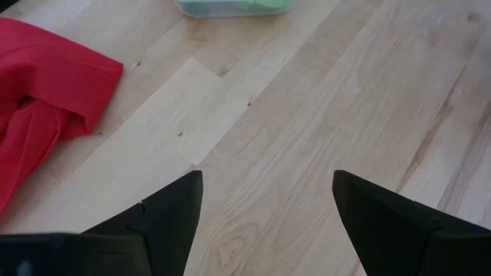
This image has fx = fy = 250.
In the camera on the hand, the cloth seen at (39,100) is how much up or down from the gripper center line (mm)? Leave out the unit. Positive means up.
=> 12
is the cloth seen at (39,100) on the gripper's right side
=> no
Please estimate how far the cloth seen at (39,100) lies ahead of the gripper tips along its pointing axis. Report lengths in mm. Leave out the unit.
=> 132
